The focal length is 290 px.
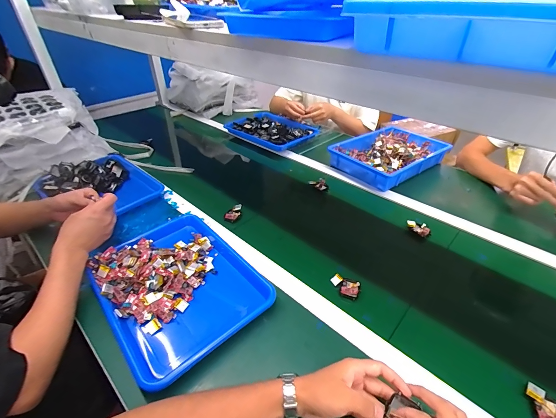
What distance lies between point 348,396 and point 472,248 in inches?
18.84

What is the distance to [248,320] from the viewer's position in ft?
1.570

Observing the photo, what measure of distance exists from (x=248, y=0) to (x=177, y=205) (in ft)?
1.681

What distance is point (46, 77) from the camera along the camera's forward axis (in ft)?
3.373

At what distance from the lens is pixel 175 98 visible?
4.319 ft

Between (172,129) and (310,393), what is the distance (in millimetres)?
1411

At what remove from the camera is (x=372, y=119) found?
115.7 centimetres

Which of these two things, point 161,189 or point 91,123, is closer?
point 161,189

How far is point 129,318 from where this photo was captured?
50.1 centimetres

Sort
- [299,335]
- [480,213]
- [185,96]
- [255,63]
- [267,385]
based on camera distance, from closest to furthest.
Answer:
[267,385], [255,63], [299,335], [480,213], [185,96]

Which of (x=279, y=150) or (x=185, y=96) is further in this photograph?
(x=185, y=96)

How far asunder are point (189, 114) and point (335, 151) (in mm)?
775

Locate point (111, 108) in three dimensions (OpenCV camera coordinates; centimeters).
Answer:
(-99.6, -60.1, 172.3)

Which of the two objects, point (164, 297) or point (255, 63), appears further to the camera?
point (164, 297)

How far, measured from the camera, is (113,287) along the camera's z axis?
0.521 metres

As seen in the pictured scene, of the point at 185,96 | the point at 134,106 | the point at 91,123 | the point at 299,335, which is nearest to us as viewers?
the point at 299,335

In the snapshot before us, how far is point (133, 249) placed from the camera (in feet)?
1.954

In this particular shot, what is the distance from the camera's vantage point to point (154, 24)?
552 millimetres

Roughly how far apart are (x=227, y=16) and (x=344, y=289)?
48.0 centimetres

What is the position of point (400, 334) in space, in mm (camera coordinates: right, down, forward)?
(208, 212, 487)

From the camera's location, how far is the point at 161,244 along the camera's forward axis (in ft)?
2.126

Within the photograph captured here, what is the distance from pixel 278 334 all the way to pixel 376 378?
179 millimetres

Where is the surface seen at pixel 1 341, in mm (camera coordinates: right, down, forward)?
(-383, 183, 398)
